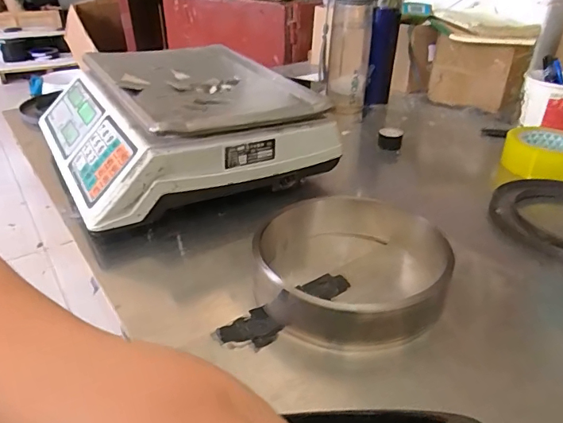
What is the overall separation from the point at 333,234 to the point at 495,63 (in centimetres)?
56.1

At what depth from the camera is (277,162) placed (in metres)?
0.544

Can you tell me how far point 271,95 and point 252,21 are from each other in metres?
0.734

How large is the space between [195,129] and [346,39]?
0.471 metres

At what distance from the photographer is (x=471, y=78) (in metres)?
0.877

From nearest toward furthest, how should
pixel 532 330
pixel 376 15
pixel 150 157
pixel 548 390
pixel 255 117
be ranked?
pixel 548 390 → pixel 532 330 → pixel 150 157 → pixel 255 117 → pixel 376 15

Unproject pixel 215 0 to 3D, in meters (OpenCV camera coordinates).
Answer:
(-0.185, -0.590, 1.262)

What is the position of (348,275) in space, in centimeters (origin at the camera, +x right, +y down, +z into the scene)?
(6.7, 6.4, 44.8)

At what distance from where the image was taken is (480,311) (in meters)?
0.397

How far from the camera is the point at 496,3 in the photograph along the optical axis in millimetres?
940

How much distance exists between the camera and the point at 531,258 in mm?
477

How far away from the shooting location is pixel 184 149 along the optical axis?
0.478 meters

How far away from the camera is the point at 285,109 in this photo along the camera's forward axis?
1.745 feet

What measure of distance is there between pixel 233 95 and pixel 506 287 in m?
0.373

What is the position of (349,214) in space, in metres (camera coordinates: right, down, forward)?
(0.074, 0.003, 0.491)

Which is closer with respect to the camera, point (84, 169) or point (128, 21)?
point (84, 169)

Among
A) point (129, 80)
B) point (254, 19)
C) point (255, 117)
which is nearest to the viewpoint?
point (255, 117)

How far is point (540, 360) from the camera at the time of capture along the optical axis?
13.97 inches

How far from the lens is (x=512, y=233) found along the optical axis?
0.514m

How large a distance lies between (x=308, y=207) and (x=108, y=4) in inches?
77.30

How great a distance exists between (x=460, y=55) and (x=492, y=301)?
23.83 inches

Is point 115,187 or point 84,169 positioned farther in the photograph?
point 84,169

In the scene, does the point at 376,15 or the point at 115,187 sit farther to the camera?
the point at 376,15
